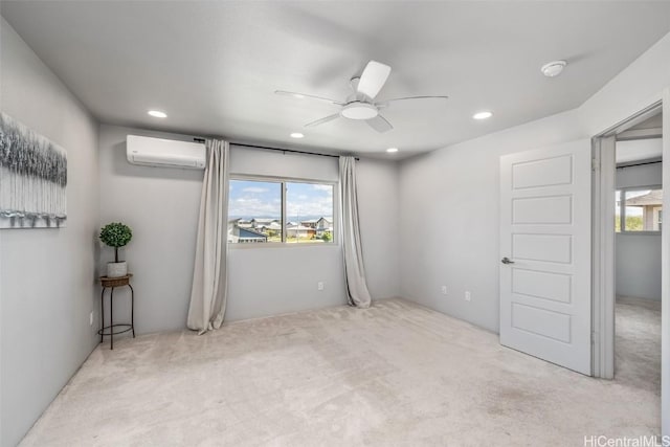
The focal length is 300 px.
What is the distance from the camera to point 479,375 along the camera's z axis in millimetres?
2543

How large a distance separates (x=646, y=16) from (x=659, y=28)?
19 cm

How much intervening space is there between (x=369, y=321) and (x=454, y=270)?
1.40m

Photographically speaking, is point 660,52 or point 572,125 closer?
point 660,52

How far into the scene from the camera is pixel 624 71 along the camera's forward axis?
2150 mm

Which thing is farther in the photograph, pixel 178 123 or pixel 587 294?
pixel 178 123

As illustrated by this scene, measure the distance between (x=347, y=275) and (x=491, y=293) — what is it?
200 cm

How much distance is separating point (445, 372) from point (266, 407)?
4.96ft

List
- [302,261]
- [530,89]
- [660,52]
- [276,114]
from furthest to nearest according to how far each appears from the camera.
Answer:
[302,261]
[276,114]
[530,89]
[660,52]

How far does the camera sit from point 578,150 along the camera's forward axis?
264 centimetres

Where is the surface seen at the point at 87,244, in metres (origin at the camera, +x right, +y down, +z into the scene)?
(-2.39, 0.20, 2.91)

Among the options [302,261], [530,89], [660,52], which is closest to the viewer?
[660,52]

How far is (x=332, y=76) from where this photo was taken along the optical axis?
2266mm

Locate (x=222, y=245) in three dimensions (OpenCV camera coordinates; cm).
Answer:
(-143, 28, 381)

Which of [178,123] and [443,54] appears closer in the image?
[443,54]

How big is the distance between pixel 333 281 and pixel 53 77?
3.77 metres

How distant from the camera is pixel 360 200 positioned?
4.96 m

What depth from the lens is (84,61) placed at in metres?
2.06

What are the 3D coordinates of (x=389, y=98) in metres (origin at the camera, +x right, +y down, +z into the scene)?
(0.49, -1.10, 2.67)

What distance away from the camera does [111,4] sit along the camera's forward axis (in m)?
1.54

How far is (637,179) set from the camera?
5402 millimetres

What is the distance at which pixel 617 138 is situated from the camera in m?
2.61

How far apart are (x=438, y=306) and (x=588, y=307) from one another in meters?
2.04
